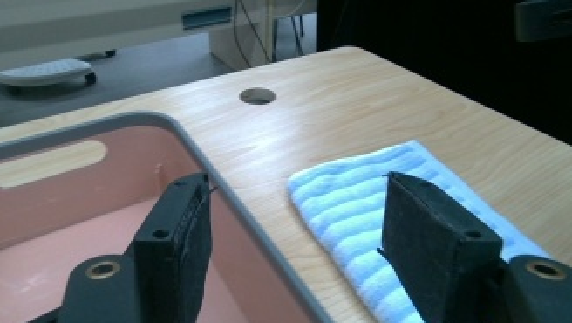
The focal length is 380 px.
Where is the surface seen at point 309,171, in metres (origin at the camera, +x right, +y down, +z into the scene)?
(0.021, 0.010, 0.357)

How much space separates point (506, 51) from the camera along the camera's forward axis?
1070 mm

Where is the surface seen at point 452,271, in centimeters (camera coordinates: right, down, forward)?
(3.2, 2.1, 7.3)

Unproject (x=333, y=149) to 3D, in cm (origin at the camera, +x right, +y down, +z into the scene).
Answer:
(5.2, -1.3, 42.7)

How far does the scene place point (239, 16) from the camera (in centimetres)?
152.9

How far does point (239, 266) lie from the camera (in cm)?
23.7

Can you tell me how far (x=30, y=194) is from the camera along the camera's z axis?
0.921 feet

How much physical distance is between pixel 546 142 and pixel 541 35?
0.849ft

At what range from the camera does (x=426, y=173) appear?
14.72 inches

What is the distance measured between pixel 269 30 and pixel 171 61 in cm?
64.2

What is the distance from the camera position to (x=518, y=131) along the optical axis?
47.5 centimetres

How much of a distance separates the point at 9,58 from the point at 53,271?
121.3 cm

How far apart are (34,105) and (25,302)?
1.65 m

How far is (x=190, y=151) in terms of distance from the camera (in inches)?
10.46

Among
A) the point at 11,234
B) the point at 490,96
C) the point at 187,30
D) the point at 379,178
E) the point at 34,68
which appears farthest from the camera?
the point at 34,68

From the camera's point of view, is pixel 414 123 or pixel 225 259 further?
pixel 414 123

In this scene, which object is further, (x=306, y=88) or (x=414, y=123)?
(x=306, y=88)

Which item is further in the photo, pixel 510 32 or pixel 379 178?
pixel 510 32

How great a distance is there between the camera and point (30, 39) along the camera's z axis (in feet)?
3.85

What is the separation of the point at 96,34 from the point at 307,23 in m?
1.13

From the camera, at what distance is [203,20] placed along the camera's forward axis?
1466mm

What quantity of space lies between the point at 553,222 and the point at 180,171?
330mm

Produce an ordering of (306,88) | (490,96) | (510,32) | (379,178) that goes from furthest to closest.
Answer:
(490,96)
(510,32)
(306,88)
(379,178)
